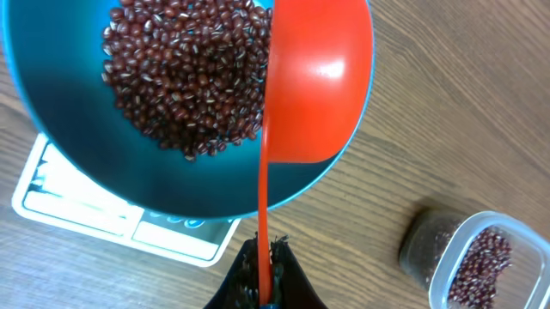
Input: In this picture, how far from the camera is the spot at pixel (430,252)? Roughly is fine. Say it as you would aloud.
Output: twenty-seven centimetres
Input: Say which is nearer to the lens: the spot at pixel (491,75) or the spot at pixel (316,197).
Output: the spot at pixel (316,197)
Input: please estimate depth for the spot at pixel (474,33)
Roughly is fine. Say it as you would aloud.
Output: thirty-one centimetres
